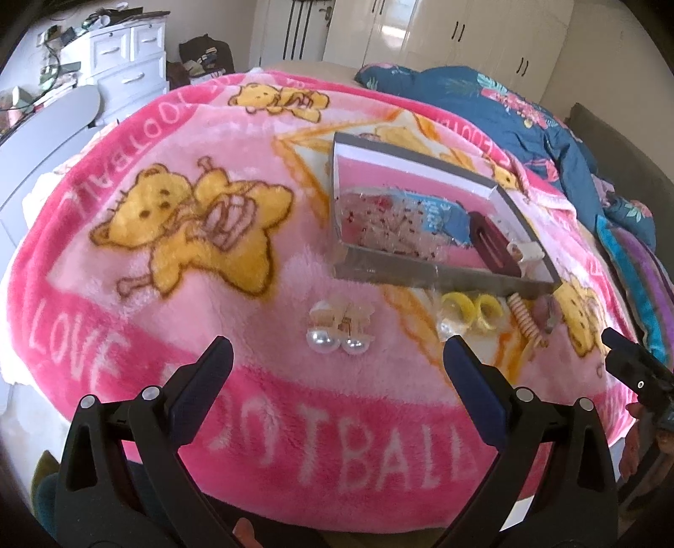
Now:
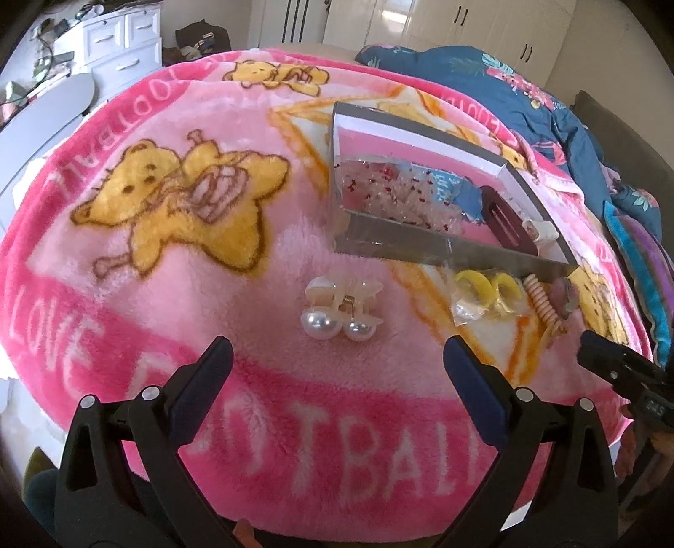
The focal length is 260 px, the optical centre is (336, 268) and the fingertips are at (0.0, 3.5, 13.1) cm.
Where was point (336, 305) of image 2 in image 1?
[335, 325]
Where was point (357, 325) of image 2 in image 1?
[353, 342]
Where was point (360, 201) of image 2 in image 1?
[357, 233]
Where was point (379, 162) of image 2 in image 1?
[375, 195]
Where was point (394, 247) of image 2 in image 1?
[386, 274]
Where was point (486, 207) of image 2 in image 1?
[474, 232]
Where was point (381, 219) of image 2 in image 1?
[375, 251]
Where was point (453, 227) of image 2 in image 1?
[439, 254]
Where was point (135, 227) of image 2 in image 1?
[154, 251]
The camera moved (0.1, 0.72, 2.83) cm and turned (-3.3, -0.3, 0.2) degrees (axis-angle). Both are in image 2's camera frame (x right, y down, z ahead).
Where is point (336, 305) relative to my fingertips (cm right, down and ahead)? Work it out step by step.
In image 1: (335, 325)
Lens distortion: small
Without the rotation = (335, 325) rotated by (3.3, 0.3, -0.2) degrees = (337, 309)
Disparity in y = 309 - 305 = 4 px, too small to triangulate
Depth ~ 14.0 cm
Right of the camera = (x - centre x) * depth / focal length = (336 - 336) * 14.0 / 260 = 0.0 cm
Down from the camera = (y - centre y) * depth / focal length = (305 - 268) * 14.0 / 260 = 2.0 cm
From the fingertips = (right, down, depth) - fingertips = (0.0, 2.0, 14.0) - (0.0, 3.5, 13.1) = (0.0, -1.5, 0.9) cm
Would the fingertips close on that exact spot? maybe
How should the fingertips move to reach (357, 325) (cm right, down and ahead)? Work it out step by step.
In image 1: (353, 342)
Lens distortion: small
Without the rotation = (353, 342) rotated by (3.3, 0.3, -0.2) degrees = (354, 326)
Disparity in x = 354 - 357 = -3 px, too small to triangulate
Depth ~ 13.8 cm
Right of the camera = (x - centre x) * depth / focal length = (357 - 336) * 13.8 / 260 = 1.1 cm
Down from the camera = (y - centre y) * depth / focal length = (325 - 268) * 13.8 / 260 = 3.0 cm
From the fingertips = (right, down, depth) - fingertips = (1.1, 3.0, 13.8) - (0.0, 3.5, 13.1) = (1.1, -0.5, 0.7) cm
Would the fingertips close on that exact spot? maybe
